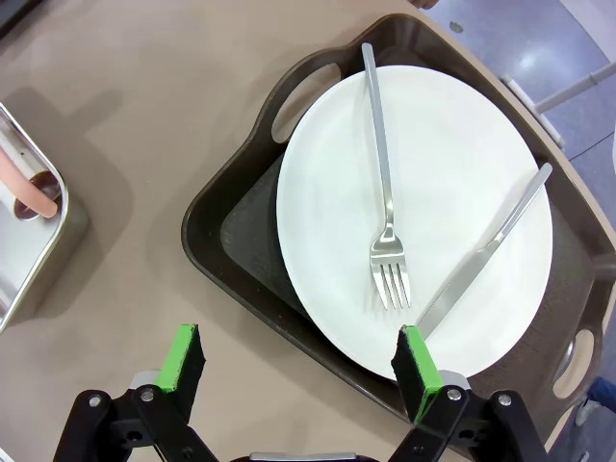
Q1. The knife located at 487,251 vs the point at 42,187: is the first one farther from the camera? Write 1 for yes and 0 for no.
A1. 1

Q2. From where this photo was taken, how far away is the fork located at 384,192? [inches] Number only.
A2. 9.7

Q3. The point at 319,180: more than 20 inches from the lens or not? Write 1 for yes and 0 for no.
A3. 0

